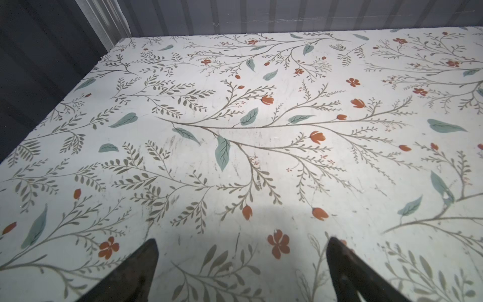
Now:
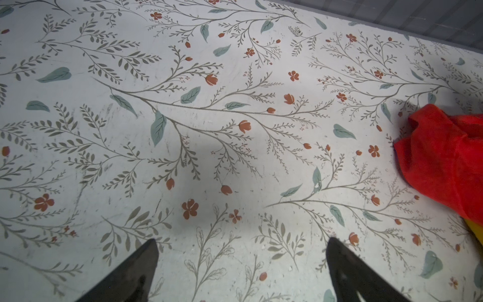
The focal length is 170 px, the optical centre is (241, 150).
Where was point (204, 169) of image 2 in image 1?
[283, 190]
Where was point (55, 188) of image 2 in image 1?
[120, 229]
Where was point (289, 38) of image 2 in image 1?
[334, 54]
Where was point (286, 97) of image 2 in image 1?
[353, 101]
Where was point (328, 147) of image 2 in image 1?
[434, 146]
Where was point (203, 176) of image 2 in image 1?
[285, 199]
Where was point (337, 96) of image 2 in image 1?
[414, 91]
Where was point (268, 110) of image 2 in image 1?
[338, 117]
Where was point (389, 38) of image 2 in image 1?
[444, 33]
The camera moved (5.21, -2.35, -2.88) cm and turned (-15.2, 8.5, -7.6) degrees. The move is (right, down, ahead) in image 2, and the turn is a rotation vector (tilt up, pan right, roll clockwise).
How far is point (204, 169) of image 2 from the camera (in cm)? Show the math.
Same point in image 1: (283, 190)
Lens distortion: small
Corrected for the turn = (283, 190) rotated by (15.2, -8.5, 7.6) degrees = (254, 147)
Parallax in x = 254 - 204 = 50 px
Pixels from centre = 254 - 241 = 13 px
Depth = (focal length × move right - pixels from centre × move ahead) / parallax = (170 × 5.21 - 13 × (-2.88)) / 50 = (885.7 - (-37.44)) / 50 = 923.14 / 50 = 18.5 cm
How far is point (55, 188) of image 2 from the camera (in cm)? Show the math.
Same point in image 1: (120, 229)
Lens distortion: small, but non-square pixels can throw off triangulation
Estimated depth ≈ 15.6 cm
